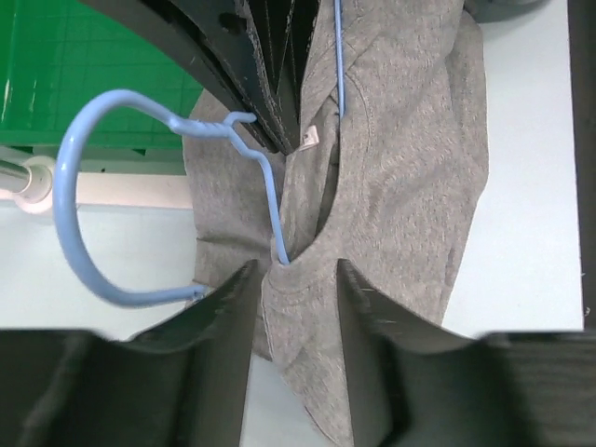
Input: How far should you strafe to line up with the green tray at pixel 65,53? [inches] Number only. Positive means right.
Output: -9
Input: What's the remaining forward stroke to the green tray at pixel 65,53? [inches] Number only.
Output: 11
